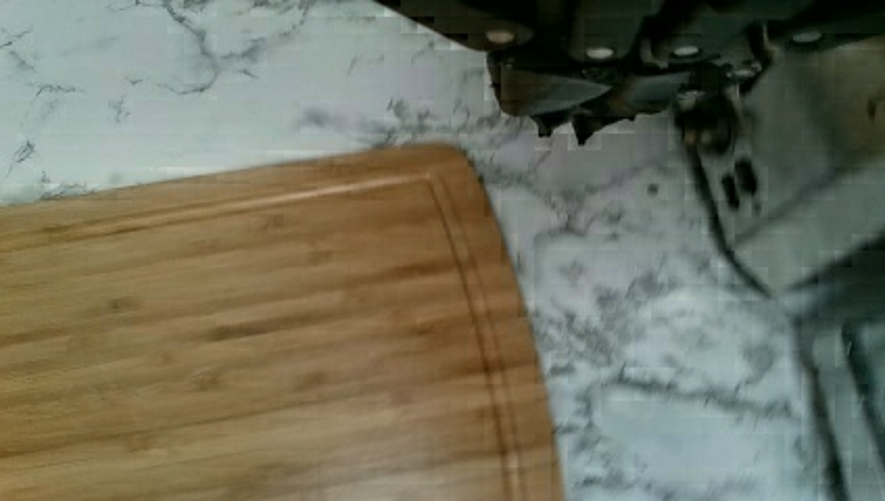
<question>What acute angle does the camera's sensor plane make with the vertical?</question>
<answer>about 73°</answer>
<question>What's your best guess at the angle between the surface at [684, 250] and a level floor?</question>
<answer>about 0°</answer>
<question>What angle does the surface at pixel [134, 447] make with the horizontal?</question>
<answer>about 0°</answer>
